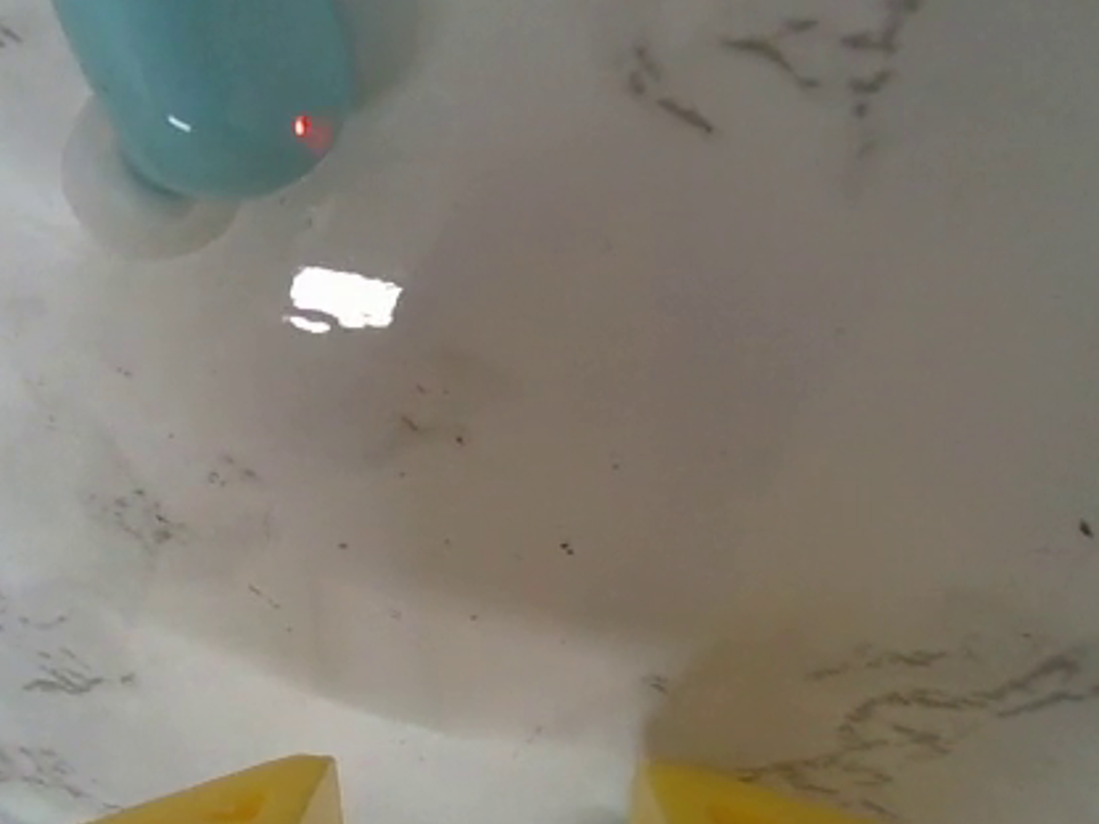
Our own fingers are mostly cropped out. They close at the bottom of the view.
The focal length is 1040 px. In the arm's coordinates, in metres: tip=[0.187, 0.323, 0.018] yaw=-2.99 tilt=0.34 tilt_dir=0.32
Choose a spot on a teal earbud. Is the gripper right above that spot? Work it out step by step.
Teal earbud: pixel (196, 11)
Where the gripper would land: (513, 753)
Offset right in the image ~ -0.014 m
Offset up in the image ~ 0.068 m
Image right, in the arm's axes = (cos(yaw), sin(yaw)) = (cos(-2.99), sin(-2.99)) = (-0.989, -0.151)
Image up, in the arm's axes = (-sin(yaw), cos(yaw)) = (0.151, -0.989)
Move = offset right * image right + offset up * image up = -0.014 * (-0.989, -0.151) + 0.068 * (0.151, -0.989) = (0.024, -0.065) m
New position = tip + move = (0.187, 0.323) + (0.024, -0.065) = (0.211, 0.258) m
Length of the move = sqrt(0.024**2 + (-0.065)**2) = 0.069 m
Lined up (within 0.02 m)? 0.069 >= 0.02, so no
